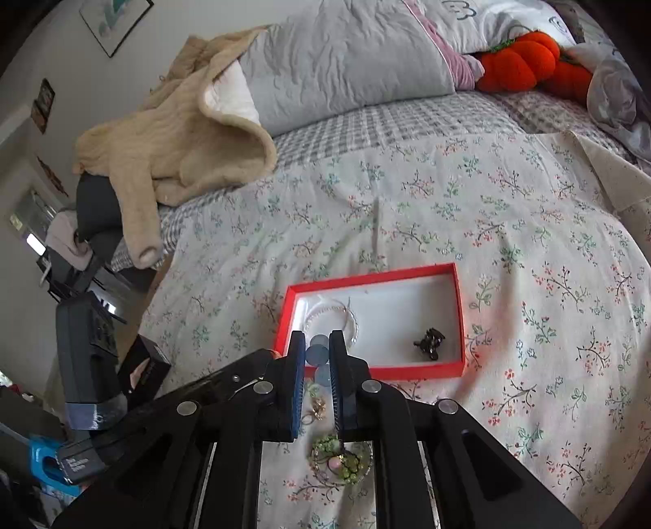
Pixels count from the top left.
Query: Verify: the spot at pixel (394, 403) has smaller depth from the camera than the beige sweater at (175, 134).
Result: Yes.
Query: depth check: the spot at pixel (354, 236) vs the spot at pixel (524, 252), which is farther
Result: spot at pixel (354, 236)
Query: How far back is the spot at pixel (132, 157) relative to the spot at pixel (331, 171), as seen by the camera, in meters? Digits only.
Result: 0.323
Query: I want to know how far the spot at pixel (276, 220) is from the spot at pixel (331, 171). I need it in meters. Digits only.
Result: 0.148
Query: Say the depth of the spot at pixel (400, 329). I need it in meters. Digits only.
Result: 0.215
